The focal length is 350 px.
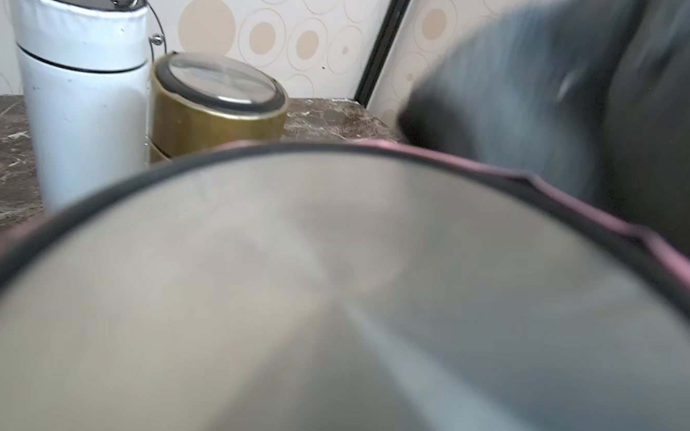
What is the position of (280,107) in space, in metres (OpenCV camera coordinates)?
(-0.030, -0.046, 0.154)

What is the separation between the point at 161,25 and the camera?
0.517 m

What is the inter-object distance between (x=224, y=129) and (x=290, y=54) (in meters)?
0.642

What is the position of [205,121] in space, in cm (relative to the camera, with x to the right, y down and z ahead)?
(-5.6, -3.6, 13.3)

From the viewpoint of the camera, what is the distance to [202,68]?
0.487 feet

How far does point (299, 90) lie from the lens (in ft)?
2.581

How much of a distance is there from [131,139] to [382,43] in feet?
2.454

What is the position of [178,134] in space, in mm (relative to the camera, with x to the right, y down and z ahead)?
(-70, -32, 137)

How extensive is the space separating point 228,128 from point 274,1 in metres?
0.591

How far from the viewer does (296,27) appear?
678mm

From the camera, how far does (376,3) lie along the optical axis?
76.7 cm

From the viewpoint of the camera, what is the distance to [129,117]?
19.2 centimetres

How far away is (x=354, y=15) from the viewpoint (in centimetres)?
74.8

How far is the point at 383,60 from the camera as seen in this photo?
859 millimetres

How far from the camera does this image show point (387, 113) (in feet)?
2.948

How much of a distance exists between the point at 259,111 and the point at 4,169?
1.222ft

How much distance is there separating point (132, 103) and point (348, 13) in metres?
0.660
